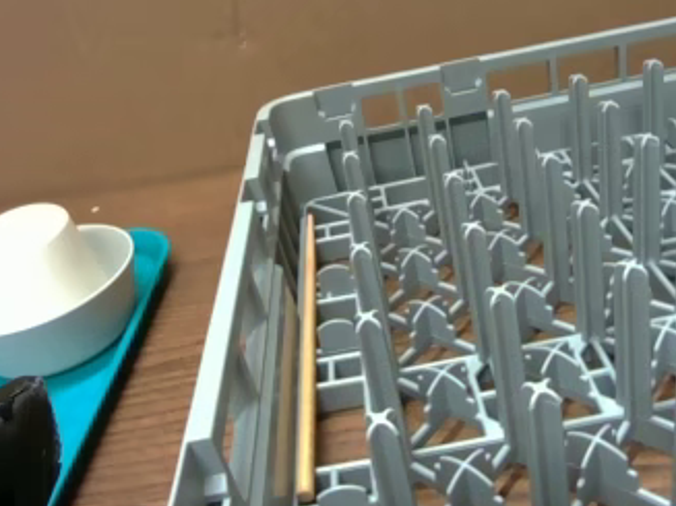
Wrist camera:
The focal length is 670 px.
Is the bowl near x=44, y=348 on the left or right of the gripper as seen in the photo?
left
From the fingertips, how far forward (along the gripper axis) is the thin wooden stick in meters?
0.163 metres
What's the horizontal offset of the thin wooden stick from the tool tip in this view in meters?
0.032 metres to the left
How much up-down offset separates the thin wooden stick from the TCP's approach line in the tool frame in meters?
0.165 metres down
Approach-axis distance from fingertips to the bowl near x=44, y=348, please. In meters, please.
0.239 metres
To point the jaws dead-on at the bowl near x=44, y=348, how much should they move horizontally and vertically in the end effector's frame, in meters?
0.193 metres to the left; 0.185 metres down
